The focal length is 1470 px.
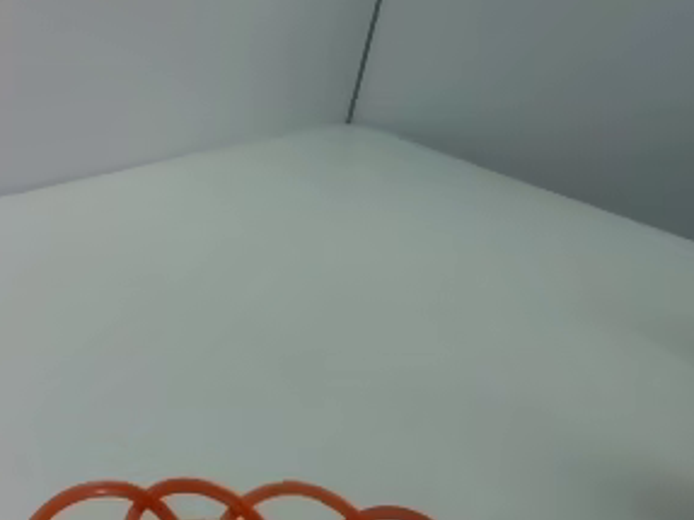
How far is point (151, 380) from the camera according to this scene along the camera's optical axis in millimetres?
522

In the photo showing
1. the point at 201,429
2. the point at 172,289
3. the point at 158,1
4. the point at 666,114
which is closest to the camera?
the point at 201,429

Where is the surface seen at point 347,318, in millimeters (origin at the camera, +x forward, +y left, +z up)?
(626, 0, -25)

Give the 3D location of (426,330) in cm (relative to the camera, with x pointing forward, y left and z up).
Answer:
(63.6, -3.4, -3.0)

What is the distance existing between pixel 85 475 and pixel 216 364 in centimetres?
11.0

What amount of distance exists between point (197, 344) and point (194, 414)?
0.061 metres

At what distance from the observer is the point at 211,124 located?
810 mm

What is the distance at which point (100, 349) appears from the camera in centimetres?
53.9

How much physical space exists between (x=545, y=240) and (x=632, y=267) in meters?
0.049

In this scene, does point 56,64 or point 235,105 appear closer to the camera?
point 56,64

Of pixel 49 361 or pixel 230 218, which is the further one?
pixel 230 218

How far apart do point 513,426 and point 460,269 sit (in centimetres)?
17.5

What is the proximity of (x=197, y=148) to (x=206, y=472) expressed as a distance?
0.365 meters

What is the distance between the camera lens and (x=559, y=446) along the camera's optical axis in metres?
0.551

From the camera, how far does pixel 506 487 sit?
50.7cm

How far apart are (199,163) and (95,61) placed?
0.115 metres

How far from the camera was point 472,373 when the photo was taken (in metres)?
0.600

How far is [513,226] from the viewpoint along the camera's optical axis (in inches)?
32.21

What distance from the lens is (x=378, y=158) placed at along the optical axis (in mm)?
888

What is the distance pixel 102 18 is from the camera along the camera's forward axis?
69.0 centimetres

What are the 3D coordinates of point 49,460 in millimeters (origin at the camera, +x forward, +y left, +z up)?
(452, 92, -62)

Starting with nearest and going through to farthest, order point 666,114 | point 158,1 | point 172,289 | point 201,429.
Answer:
1. point 201,429
2. point 172,289
3. point 158,1
4. point 666,114

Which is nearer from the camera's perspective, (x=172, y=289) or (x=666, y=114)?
(x=172, y=289)
